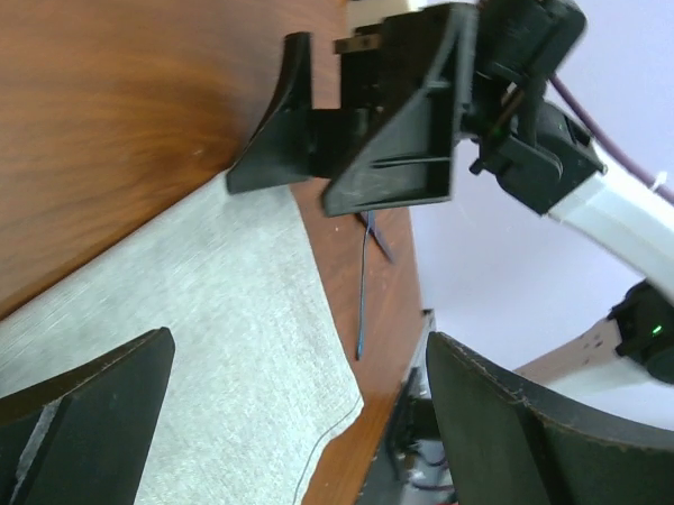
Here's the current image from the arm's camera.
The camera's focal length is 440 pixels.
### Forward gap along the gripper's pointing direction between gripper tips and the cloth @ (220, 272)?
Approx. 103 mm

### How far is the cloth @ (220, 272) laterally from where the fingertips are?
Left 55 mm

